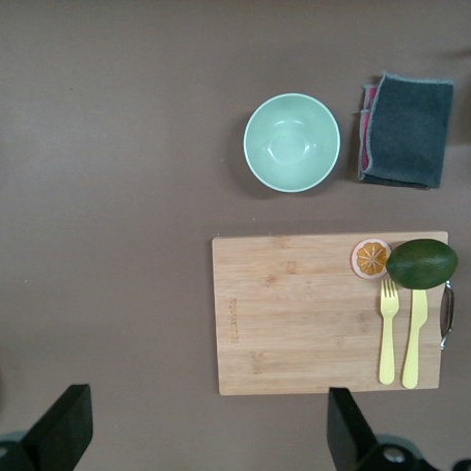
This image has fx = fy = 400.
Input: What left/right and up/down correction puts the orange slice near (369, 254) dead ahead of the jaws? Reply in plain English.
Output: Move 19.5 centimetres right and 0.8 centimetres up to align with the orange slice near (369, 254).
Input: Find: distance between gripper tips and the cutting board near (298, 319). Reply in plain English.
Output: Around 43.0 centimetres, I'd say.
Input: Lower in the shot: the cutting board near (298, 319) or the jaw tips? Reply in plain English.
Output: The jaw tips are lower in the shot.
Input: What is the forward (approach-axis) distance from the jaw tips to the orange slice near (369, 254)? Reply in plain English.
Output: 39.6 centimetres.
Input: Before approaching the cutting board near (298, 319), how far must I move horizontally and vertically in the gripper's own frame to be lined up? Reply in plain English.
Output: To line the gripper up with the cutting board near (298, 319) in its own frame, it should move 9.9 centimetres right and 8.7 centimetres down.
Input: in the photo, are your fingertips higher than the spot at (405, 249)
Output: No.
